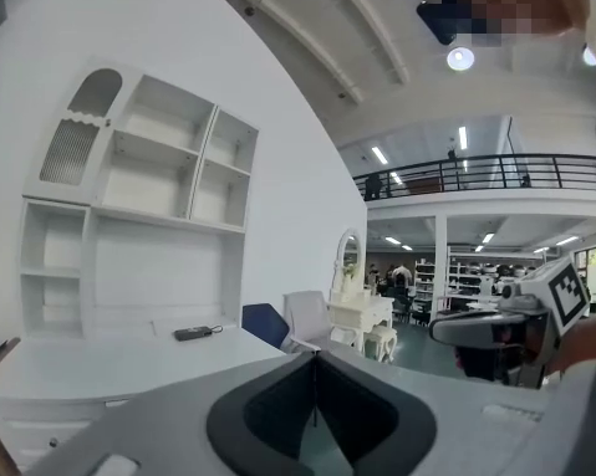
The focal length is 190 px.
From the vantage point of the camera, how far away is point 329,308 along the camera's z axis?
1.763 m

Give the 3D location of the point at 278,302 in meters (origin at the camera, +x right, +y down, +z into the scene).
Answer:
(-0.163, 0.507, 1.420)

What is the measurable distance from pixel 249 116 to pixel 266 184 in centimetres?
54.3

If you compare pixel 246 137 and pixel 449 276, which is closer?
pixel 246 137

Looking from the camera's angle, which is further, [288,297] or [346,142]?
[346,142]

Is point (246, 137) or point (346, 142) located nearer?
point (246, 137)

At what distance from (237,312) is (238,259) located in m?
0.291

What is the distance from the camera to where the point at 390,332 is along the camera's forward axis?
1.849 m

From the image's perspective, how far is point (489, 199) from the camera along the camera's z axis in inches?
103.74

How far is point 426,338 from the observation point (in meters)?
2.704

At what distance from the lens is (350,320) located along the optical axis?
1.574 metres

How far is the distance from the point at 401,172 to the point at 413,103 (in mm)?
1959

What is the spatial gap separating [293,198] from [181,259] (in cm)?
97.5

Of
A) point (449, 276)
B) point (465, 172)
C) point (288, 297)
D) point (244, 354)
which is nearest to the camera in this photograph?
point (244, 354)

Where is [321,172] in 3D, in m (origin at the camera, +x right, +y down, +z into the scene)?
(0.235, -0.684, 1.896)

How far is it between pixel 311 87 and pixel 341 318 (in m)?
5.791

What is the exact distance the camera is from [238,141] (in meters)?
1.175

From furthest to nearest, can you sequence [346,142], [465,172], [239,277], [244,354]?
[346,142], [465,172], [239,277], [244,354]

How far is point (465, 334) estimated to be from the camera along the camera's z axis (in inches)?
4.97

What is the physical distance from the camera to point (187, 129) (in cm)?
99.1

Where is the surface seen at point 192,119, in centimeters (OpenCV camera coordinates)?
(-63.0, -70.6, 97.3)

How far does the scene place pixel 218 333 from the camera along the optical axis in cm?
80.7

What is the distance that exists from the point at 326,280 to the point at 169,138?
5.659 ft
